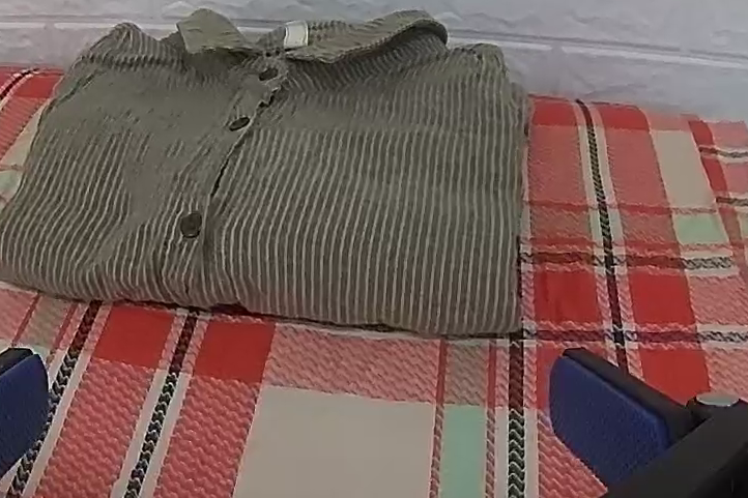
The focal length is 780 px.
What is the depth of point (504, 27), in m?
0.533
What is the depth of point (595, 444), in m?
0.115
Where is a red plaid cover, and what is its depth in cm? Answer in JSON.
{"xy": [199, 439], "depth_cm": 31.1}
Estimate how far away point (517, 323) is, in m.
0.329
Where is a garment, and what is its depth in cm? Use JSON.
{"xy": [337, 173], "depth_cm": 36.6}
